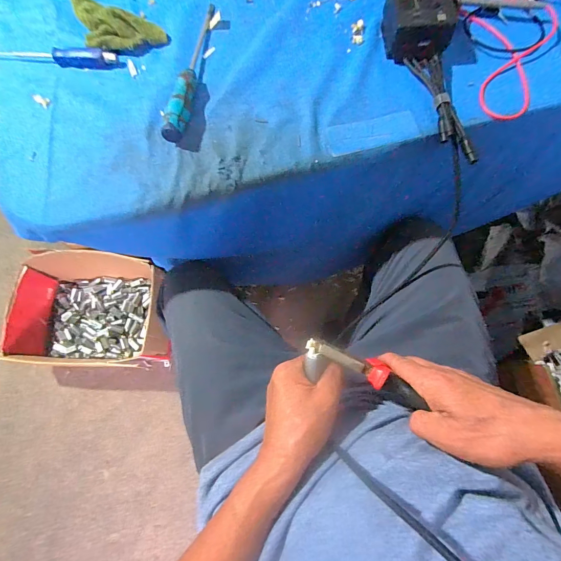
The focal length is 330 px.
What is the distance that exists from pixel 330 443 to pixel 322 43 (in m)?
0.507

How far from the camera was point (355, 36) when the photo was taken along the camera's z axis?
0.463m

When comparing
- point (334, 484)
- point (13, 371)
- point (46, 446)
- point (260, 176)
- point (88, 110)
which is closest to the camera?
point (334, 484)

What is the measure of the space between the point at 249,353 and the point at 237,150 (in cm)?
26.6

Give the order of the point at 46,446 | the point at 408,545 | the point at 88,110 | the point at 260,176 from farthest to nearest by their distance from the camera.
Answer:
the point at 46,446, the point at 88,110, the point at 260,176, the point at 408,545

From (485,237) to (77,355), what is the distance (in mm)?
1206

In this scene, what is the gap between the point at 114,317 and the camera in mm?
983

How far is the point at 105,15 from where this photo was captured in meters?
0.457

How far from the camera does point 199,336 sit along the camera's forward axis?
456mm

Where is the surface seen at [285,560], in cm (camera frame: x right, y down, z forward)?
(0.3, 20.7, 23.7)

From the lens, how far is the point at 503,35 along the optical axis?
1.469 ft

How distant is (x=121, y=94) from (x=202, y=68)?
0.382ft

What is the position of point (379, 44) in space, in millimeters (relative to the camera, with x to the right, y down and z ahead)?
(135, -320, 457)

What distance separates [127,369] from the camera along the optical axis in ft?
3.109

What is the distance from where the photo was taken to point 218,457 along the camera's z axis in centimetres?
38.4

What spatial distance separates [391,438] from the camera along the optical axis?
0.965ft

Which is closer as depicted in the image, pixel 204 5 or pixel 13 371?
pixel 204 5

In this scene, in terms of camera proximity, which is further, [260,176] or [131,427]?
[131,427]

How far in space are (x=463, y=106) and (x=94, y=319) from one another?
1033mm

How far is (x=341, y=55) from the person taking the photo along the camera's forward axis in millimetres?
457

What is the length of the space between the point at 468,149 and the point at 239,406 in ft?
1.353

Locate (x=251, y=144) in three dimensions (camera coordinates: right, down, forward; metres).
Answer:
(-0.036, -0.171, 0.422)
